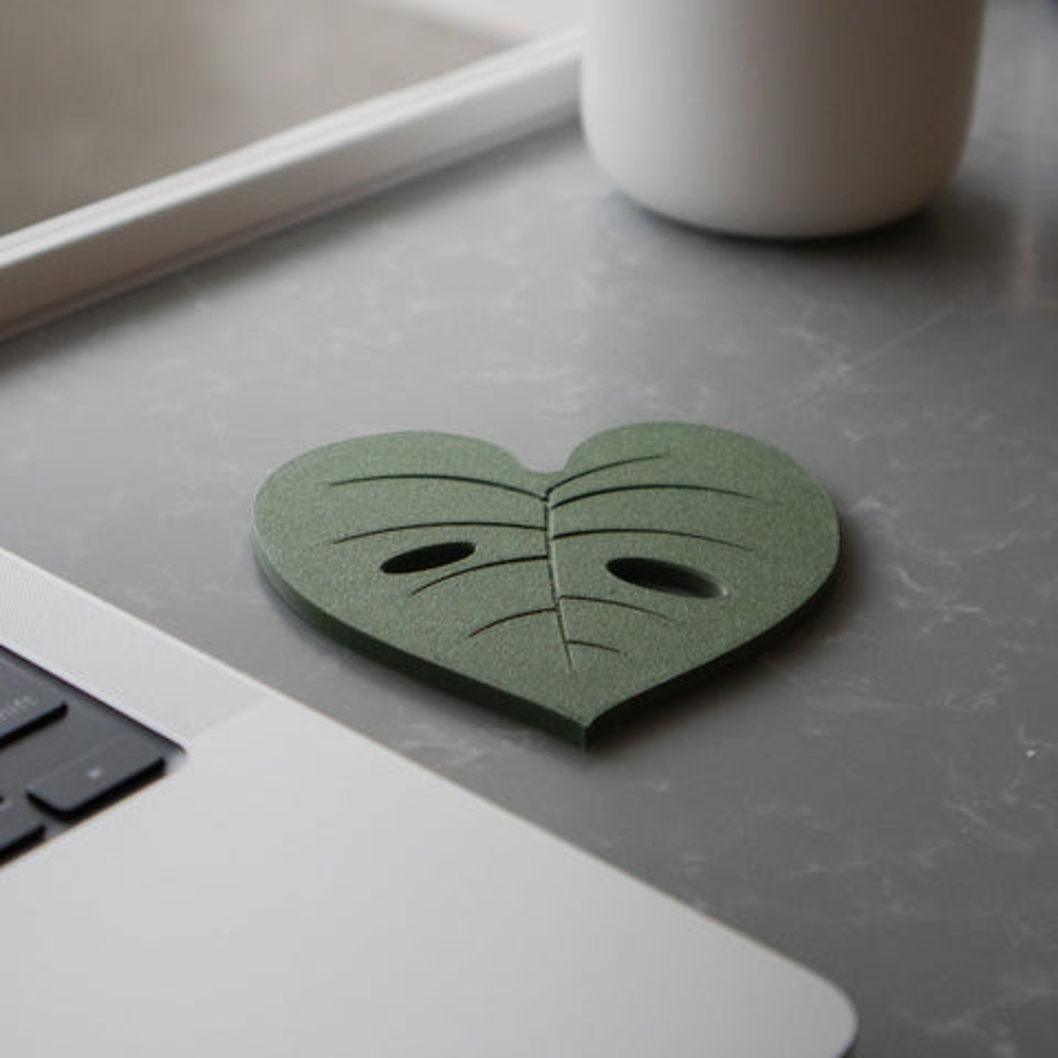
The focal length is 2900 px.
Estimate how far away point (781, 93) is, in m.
0.51
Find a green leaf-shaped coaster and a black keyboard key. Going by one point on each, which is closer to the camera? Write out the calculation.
Green leaf-shaped coaster: pixel (549, 560), depth ≈ 43.6 cm
Black keyboard key: pixel (98, 776), depth ≈ 37.0 cm
Comparison: 37.0 < 43.6
Answer: black keyboard key
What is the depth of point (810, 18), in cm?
50.3
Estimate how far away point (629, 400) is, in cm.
49.2
